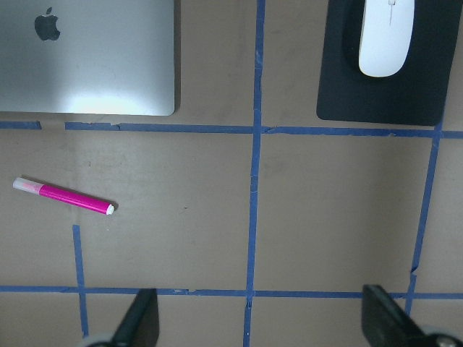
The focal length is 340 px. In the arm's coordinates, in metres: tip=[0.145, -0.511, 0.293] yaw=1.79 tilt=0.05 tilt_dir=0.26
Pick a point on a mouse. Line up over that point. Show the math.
Mouse: at (388, 18)
Spot straight below the gripper: (241, 180)
Error right in the image ≈ 0.171 m
Error up in the image ≈ 0.194 m
Image right, in the arm's axes = (cos(yaw), sin(yaw)) = (cos(1.79), sin(1.79)) = (-0.217, 0.976)
Image up, in the arm's axes = (-sin(yaw), cos(yaw)) = (-0.976, -0.217)
Move = error right × image right + error up × image up = 0.171 × (-0.217, 0.976) + 0.194 × (-0.976, -0.217) = (-0.226, 0.125) m
New position = tip + move = (0.145, -0.511) + (-0.226, 0.125) = (-0.081, -0.386) m
Distance to move = √((-0.226)² + 0.125²) = 0.258 m
Lined up before the move (within 0.02 m)? 0.258 ≥ 0.02, so no
